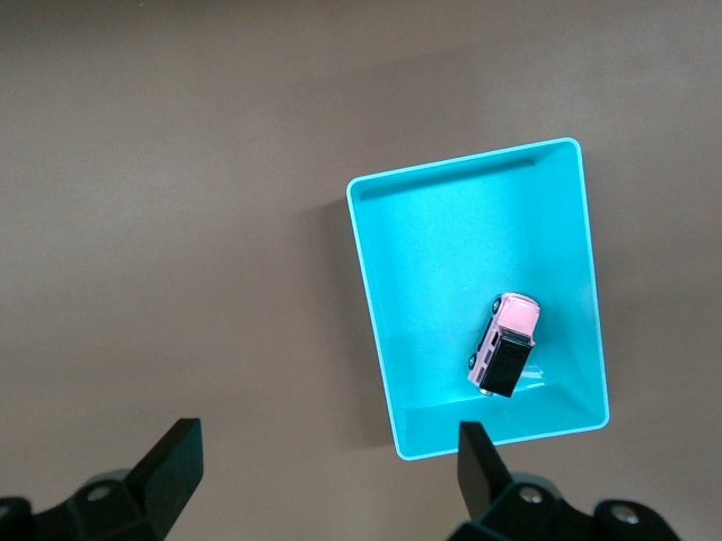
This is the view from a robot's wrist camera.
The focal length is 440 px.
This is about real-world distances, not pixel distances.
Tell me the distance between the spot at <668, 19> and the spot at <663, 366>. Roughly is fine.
42 centimetres
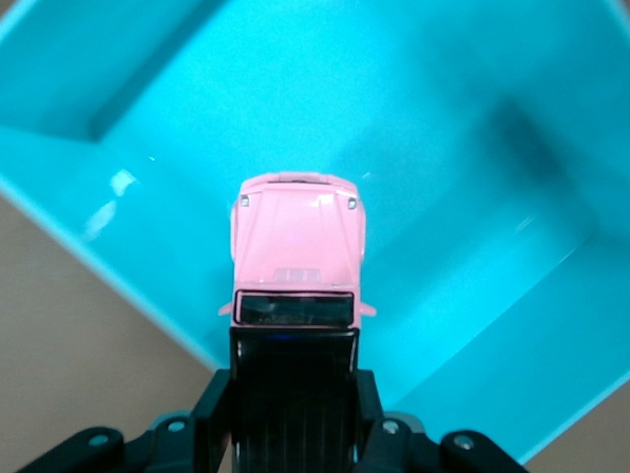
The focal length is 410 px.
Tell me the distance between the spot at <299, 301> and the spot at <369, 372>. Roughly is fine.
4 centimetres
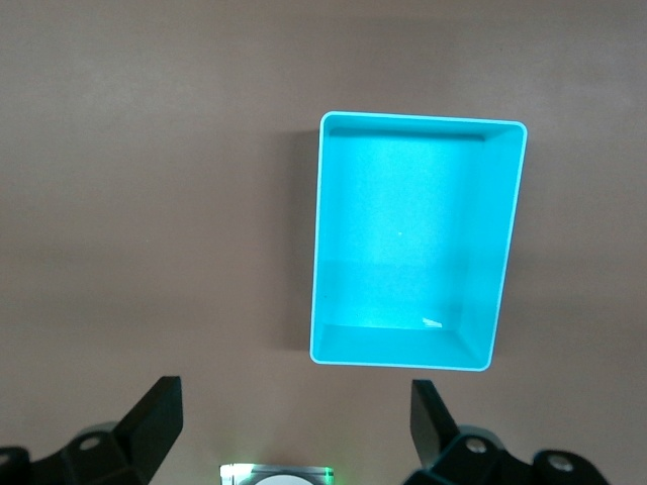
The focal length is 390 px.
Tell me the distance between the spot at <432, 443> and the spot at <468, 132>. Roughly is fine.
49 centimetres
